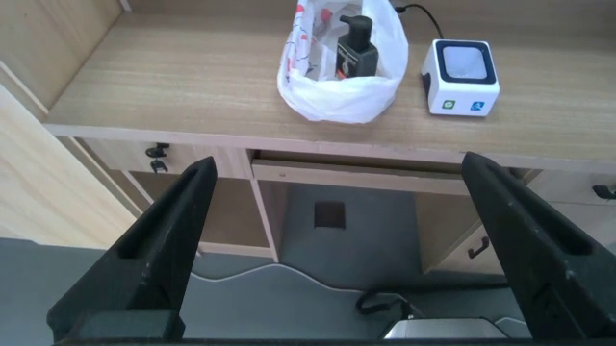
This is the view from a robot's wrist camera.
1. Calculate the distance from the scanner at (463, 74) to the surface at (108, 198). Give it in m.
Around 0.733 m.
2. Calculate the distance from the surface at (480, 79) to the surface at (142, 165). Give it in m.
Around 0.577 m.
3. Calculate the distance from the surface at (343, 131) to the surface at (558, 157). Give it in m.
Around 0.320 m.
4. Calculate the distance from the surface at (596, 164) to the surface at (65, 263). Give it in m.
Around 1.409 m.
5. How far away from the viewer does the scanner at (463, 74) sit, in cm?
It's about 47.4 cm away.
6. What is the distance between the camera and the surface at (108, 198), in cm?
Somewhere near 69.8 cm.
